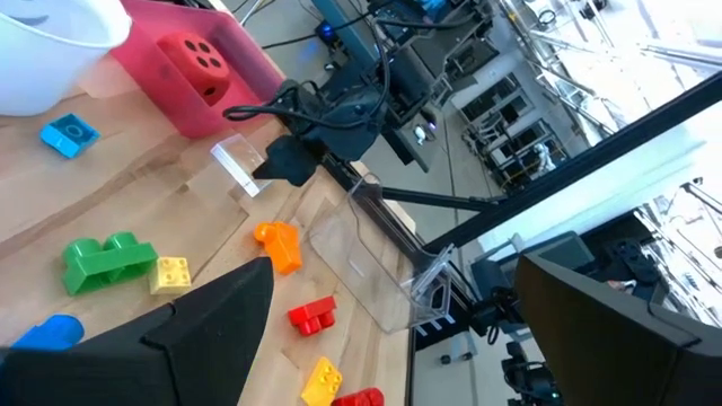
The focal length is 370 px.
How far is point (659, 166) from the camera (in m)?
3.555
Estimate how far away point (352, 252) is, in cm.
66.8
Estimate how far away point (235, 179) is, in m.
0.535
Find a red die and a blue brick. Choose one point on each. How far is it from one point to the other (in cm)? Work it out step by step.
Red die: at (196, 58), depth ≈ 47.9 cm
Blue brick: at (69, 134), depth ≈ 35.0 cm
Gap in the image plane ≈ 14.2 cm
Depth gap = 47.9 − 35.0 = 12.9 cm
Straight-line distance = √(gap in the image plane² + depth gap²) = √(14.2² + 12.9²) = 19.2 cm
